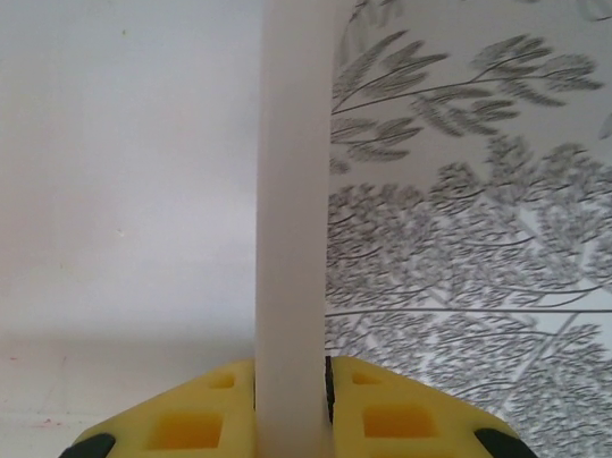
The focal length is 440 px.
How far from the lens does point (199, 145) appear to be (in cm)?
14.1

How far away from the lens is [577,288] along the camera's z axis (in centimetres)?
13.3

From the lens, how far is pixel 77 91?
13.9 centimetres

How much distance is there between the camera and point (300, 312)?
71mm

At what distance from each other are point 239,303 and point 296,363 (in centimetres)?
8.2

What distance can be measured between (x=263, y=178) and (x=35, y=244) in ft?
0.404

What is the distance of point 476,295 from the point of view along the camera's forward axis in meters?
0.138

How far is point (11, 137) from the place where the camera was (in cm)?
14.4

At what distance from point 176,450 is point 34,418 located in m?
0.144

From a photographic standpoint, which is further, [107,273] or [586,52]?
[107,273]

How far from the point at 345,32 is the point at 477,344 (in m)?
0.104

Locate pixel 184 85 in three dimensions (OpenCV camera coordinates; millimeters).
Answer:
(-39, -46, 138)

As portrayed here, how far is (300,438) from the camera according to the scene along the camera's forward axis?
0.073 meters

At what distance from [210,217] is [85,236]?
4.6 cm

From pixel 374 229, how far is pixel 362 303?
0.024m

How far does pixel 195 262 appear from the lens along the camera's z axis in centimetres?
15.0

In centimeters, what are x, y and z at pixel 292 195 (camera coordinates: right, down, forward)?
(-0.2, -0.5, 6.8)

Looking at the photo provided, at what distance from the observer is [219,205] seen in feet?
0.472

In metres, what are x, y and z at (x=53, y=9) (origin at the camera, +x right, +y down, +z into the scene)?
(-0.081, -0.071, 0.135)

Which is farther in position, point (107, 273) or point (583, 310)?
point (107, 273)
